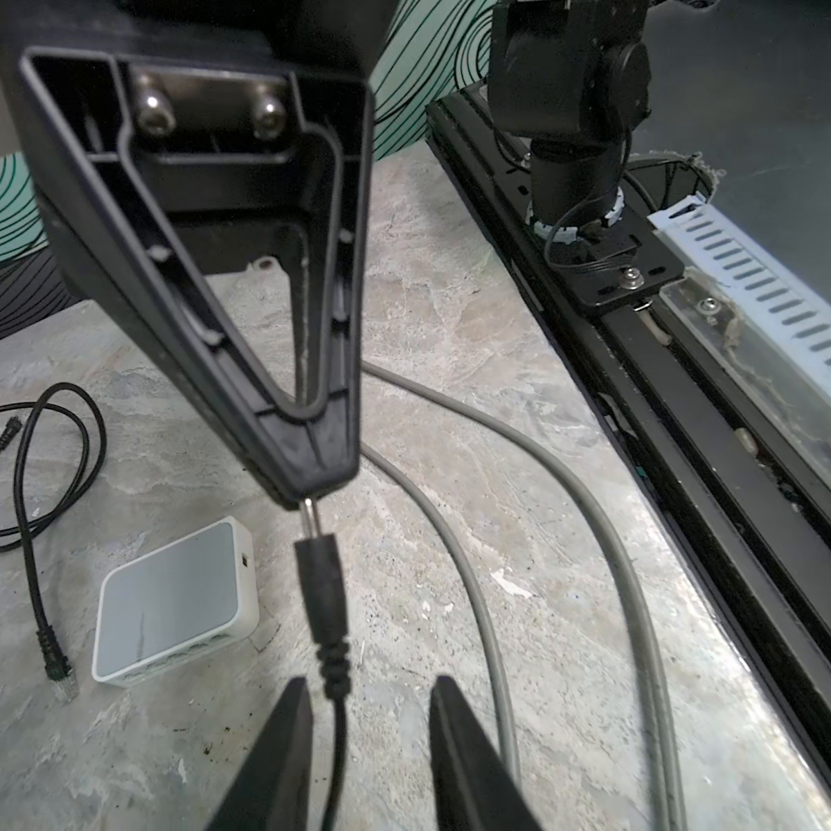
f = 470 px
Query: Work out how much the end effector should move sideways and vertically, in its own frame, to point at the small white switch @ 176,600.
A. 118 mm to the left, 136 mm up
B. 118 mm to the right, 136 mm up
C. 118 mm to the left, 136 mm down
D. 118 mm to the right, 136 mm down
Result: C
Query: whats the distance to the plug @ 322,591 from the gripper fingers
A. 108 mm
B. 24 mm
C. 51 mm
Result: B
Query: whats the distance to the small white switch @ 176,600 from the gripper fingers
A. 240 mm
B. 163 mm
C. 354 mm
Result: A
